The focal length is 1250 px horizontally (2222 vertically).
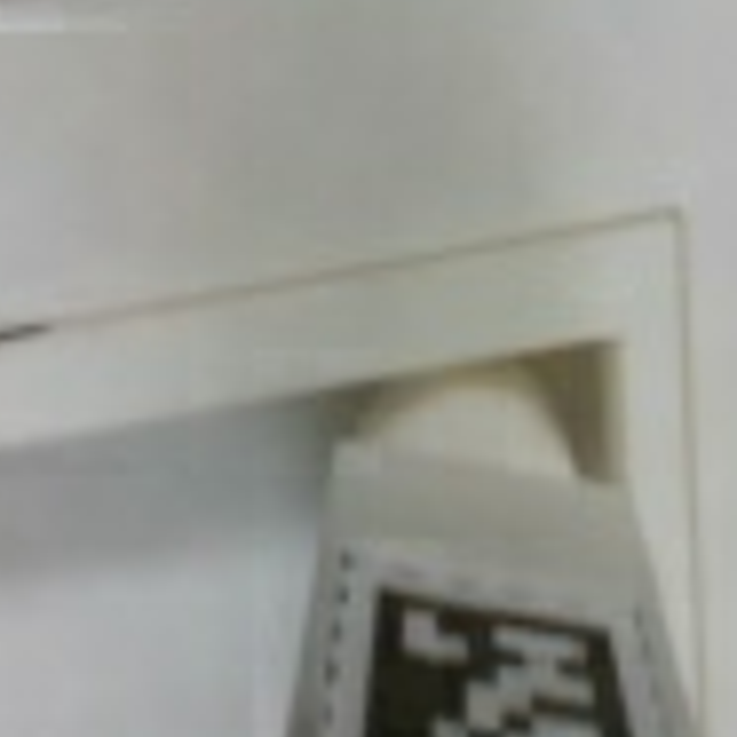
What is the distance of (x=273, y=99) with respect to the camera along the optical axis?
0.445 ft

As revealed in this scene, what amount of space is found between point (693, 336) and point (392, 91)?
0.037 m

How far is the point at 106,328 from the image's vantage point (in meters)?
0.139

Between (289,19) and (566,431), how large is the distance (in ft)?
0.138

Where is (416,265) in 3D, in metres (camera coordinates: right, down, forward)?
(0.005, -0.006, 0.137)

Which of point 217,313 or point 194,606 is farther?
point 194,606

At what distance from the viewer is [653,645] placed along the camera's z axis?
0.103 m

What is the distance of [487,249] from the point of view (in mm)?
136

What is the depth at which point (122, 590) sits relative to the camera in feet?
0.554

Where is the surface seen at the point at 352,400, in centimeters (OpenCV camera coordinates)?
(-0.2, 0.2, 16.5)

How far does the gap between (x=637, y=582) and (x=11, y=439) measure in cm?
7.1

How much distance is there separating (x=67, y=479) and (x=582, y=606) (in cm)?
8.4

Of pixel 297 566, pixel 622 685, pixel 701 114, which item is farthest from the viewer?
pixel 297 566

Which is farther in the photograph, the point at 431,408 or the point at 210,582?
the point at 210,582

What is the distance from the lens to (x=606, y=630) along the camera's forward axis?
104 mm

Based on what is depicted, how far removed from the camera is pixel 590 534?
0.108 m

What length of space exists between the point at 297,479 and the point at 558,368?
0.039 m

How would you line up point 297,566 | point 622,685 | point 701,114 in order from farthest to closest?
point 297,566 → point 701,114 → point 622,685

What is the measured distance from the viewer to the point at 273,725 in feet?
0.558

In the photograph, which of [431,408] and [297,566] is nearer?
[431,408]

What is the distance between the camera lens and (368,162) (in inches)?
5.35

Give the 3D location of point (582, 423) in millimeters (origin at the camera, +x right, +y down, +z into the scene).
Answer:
(25, 4, 145)
